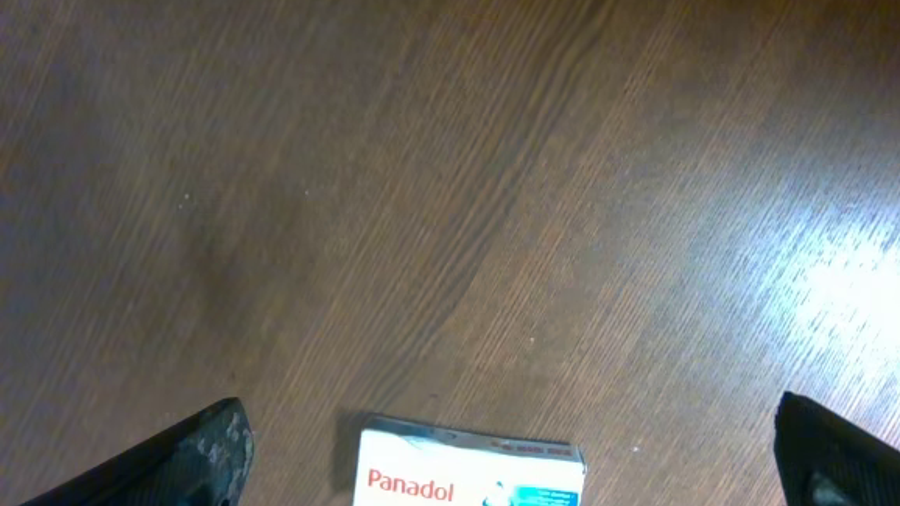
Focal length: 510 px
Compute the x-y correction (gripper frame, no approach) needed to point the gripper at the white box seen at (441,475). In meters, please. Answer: 0.029 m left, 0.153 m down
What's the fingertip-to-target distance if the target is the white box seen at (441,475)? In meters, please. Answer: 0.197 m
